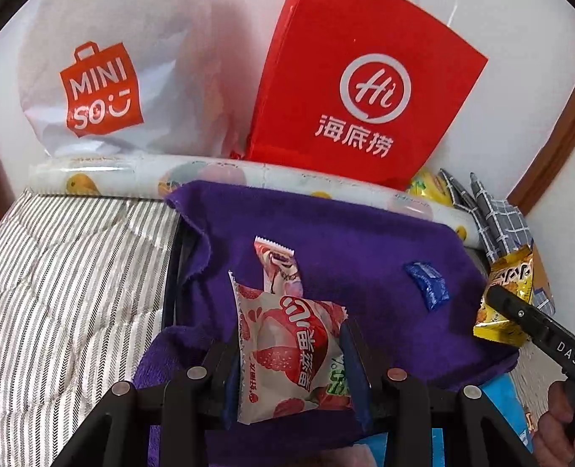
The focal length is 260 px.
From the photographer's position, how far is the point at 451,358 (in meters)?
0.192

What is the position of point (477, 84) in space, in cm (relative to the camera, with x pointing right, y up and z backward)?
(34.0, 28.6, -32.1)

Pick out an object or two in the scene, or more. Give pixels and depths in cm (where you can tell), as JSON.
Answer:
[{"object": "purple cloth", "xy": [355, 241], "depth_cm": 27.1}, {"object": "striped bedcover", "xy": [60, 288]}, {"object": "red-and-white lychee snack pack", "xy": [292, 351], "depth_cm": 9.6}]

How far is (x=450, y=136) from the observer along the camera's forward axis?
40.6cm

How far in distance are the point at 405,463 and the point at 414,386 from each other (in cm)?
3.0

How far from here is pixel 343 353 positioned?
101mm

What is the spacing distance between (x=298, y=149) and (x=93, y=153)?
231mm

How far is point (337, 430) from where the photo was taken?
104 millimetres

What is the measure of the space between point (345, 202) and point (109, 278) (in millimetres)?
235

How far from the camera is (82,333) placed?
5.07 inches

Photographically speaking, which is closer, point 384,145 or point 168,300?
point 168,300

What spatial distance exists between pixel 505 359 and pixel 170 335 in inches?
11.70

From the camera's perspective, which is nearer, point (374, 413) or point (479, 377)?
point (374, 413)

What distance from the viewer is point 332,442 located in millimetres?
96

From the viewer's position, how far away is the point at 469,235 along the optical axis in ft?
1.148

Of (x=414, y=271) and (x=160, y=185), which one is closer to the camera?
(x=160, y=185)

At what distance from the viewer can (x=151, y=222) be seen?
222 millimetres

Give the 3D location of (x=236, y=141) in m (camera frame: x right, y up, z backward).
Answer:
(-0.072, 0.130, -0.345)
